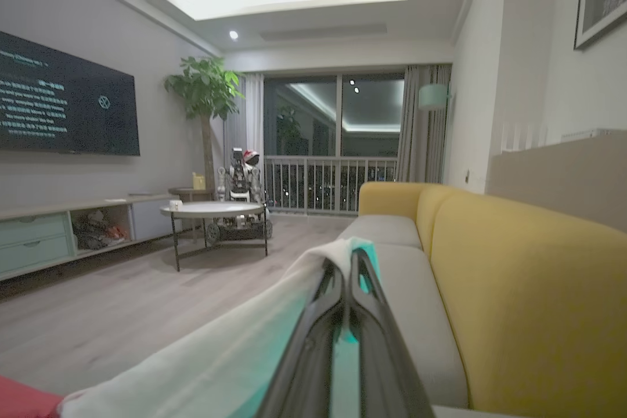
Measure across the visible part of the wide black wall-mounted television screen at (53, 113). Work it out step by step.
Physical span ≈ 66.0 cm
Opposite edges: (52, 151), (57, 50)
Span in pixels = √((57 − 52)² + (151 − 50)²) = 101 px
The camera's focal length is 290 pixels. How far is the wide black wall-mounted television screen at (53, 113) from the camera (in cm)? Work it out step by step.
Depth = focal length × physical span ÷ span in pixels = 290 × 66.0 ÷ 101 = 189.5 cm
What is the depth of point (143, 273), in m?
2.005
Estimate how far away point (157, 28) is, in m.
2.548
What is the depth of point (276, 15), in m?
2.617
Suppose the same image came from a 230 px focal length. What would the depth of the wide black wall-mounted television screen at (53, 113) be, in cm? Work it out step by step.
Depth = focal length × physical span ÷ span in pixels = 230 × 66.0 ÷ 101 = 150.3 cm
